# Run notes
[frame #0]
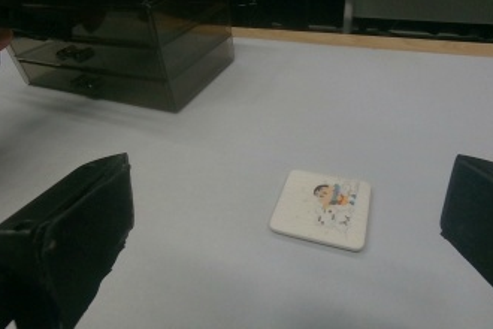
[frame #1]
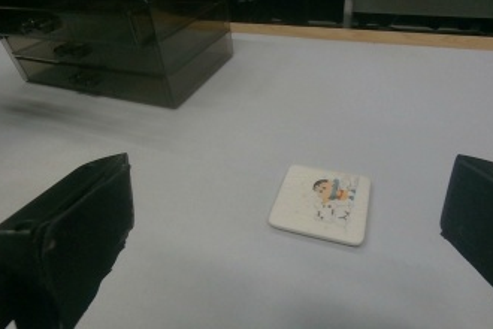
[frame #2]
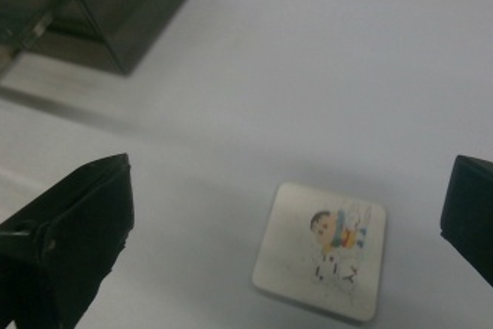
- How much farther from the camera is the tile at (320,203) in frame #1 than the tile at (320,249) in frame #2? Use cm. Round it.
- 5cm.
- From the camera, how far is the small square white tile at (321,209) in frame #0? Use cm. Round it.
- 21cm.
